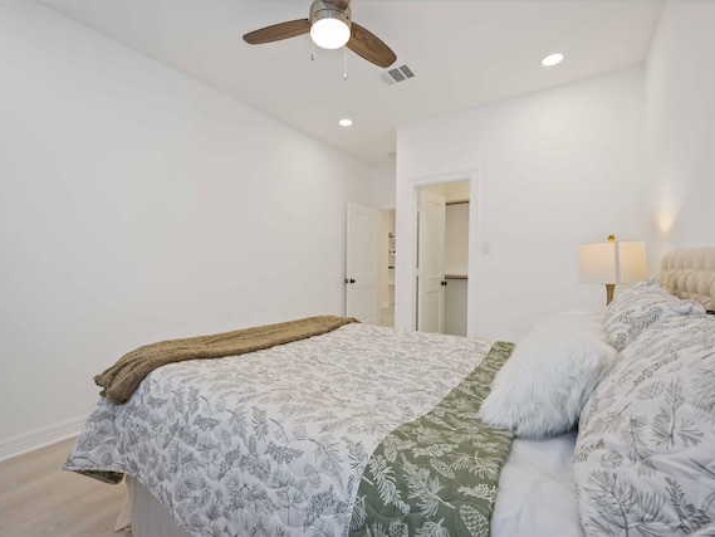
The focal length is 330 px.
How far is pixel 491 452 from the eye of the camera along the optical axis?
0.84 metres

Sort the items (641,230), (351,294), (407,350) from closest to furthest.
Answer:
(407,350)
(641,230)
(351,294)

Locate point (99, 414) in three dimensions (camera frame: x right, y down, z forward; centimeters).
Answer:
(-112, 63, 140)

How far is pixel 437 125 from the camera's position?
3.67m

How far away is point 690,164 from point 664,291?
666mm

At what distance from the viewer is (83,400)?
7.55 feet

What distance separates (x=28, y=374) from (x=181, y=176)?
1.79 m

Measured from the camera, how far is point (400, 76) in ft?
9.41

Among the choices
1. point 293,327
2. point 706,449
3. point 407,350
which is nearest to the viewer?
point 706,449

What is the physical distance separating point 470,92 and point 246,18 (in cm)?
204

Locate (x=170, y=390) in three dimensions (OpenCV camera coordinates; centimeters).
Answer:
(-71, 46, 122)

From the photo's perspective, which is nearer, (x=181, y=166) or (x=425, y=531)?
(x=425, y=531)

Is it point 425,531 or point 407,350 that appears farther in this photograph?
point 407,350

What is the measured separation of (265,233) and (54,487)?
2.58 metres

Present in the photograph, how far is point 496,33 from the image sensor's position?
7.73 feet

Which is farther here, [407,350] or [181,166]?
[181,166]

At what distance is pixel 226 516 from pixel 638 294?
1745 mm

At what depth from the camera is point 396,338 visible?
2059 millimetres

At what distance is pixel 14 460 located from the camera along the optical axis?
1935 mm

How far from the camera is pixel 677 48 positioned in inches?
70.8

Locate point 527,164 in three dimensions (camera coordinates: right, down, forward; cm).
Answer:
(161, -100, 321)

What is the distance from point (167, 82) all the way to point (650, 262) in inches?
164

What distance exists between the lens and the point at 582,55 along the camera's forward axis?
8.61 ft
